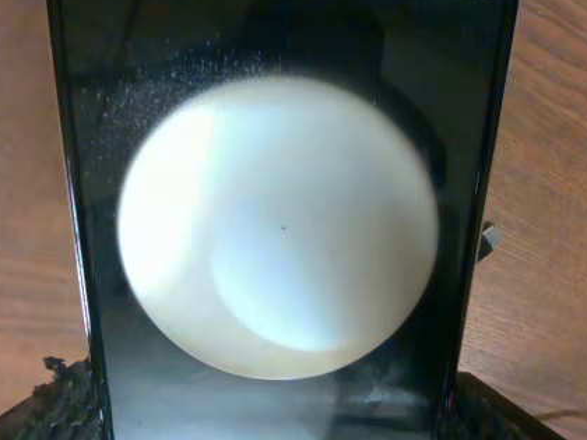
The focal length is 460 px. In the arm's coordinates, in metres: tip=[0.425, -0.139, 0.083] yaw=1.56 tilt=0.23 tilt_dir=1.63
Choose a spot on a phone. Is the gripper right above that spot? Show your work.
Phone: pixel (158, 39)
Where the gripper would land: (277, 394)
Error right in the picture: about -0.018 m
Error up in the picture: about 0.068 m
Picture right, in the arm's axes = (cos(yaw), sin(yaw)) = (cos(1.56), sin(1.56)) = (0.011, 1.000)
Picture up, in the arm's axes = (-sin(yaw), cos(yaw)) = (-1.000, 0.011)
Move = error right * picture right + error up * picture up = -0.018 * (0.011, 1.000) + 0.068 * (-1.000, 0.011) = (-0.068, -0.017) m
New position = tip + move = (0.425, -0.139) + (-0.068, -0.017) = (0.357, -0.156) m
Distance to move = sqrt((-0.068)^2 + (-0.017)^2) = 0.070 m
Lined up (within 0.02 m)? 0.070 >= 0.02, so no
